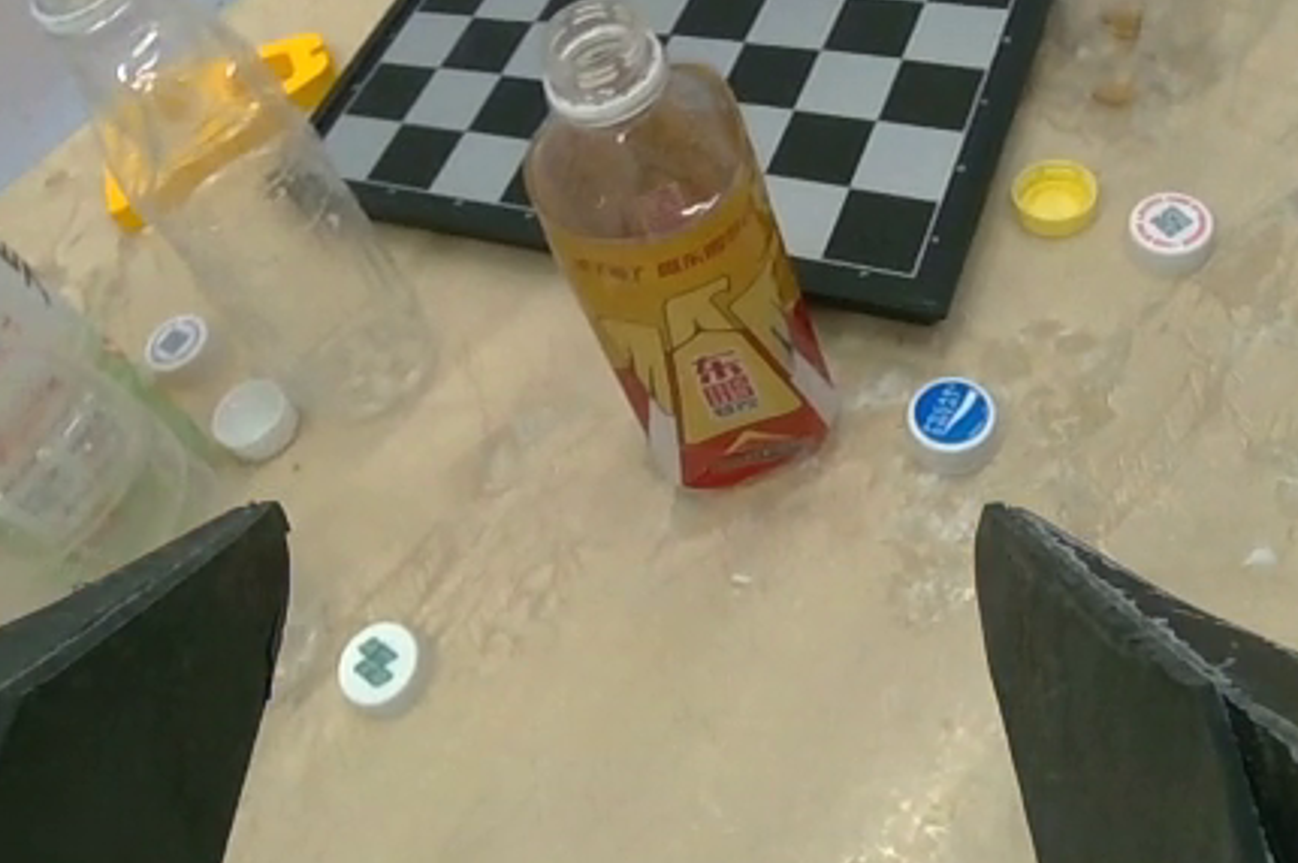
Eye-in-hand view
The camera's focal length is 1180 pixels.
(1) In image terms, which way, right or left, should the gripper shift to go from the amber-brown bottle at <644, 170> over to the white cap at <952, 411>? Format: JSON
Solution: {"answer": "right"}
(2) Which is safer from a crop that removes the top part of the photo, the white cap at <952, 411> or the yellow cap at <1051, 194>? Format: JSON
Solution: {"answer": "the white cap"}
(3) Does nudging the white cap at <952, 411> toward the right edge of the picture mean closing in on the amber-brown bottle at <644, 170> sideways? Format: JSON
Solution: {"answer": "no"}
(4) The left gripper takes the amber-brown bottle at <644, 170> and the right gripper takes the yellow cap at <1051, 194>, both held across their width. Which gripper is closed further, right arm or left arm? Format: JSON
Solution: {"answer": "right arm"}
